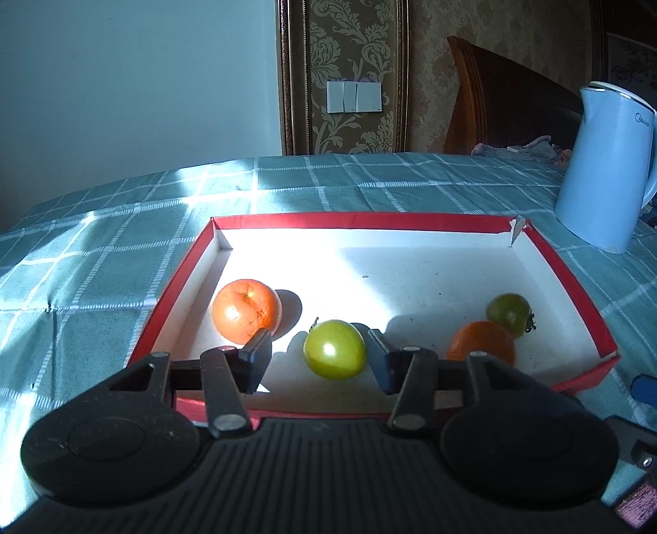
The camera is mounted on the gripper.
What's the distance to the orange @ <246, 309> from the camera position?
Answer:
I'd say 0.180 m.
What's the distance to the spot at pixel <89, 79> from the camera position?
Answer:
I'd say 0.496 m.
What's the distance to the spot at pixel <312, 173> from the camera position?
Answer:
I'd say 0.476 m.
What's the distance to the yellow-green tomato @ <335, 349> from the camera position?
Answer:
I'd say 0.139 m.
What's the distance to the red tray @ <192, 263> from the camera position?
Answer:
I'd say 0.233 m.
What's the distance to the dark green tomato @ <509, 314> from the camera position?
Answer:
I'd say 0.178 m.
